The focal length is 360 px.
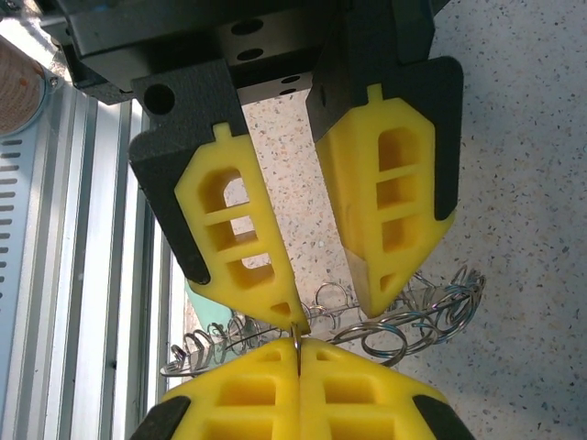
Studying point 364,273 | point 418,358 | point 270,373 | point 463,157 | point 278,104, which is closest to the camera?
point 270,373

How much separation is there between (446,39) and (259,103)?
0.15 meters

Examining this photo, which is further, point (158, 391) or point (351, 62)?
point (158, 391)

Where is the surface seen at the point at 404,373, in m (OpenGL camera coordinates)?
(0.069, -0.095, -0.225)

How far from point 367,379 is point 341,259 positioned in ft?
0.57

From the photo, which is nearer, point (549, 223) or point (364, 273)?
point (364, 273)

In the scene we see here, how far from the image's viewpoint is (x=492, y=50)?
0.26 meters

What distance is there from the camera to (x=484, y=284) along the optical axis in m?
0.23

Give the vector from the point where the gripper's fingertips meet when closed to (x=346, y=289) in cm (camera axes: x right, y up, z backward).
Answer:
(3.3, -0.9, -14.6)

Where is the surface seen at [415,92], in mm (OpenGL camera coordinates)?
(27, 29, -79)

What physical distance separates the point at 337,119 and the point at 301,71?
0.091 feet

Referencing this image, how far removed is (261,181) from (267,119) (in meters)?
0.20

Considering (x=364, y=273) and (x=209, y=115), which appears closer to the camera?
(x=209, y=115)

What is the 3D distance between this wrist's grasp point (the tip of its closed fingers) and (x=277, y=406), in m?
0.03

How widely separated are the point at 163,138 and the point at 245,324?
0.589ft

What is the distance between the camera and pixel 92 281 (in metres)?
0.26

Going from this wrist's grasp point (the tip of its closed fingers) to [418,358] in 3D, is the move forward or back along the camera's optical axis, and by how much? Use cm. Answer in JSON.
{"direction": "forward", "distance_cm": 13.3}

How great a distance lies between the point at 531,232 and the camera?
23.3 centimetres

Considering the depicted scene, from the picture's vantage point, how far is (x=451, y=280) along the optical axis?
0.23 metres

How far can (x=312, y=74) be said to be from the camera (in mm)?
113

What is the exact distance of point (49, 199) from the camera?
10.77 inches

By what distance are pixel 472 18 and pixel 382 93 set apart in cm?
25.4

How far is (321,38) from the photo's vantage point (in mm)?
87

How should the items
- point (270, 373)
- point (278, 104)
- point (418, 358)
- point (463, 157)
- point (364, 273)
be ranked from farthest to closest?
point (278, 104), point (463, 157), point (418, 358), point (364, 273), point (270, 373)

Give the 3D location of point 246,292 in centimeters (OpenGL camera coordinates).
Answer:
(-1.3, -1.8, -9.4)

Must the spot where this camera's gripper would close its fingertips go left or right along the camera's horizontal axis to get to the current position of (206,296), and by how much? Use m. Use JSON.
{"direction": "left", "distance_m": 0.024}

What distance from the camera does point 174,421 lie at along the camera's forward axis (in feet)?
0.18
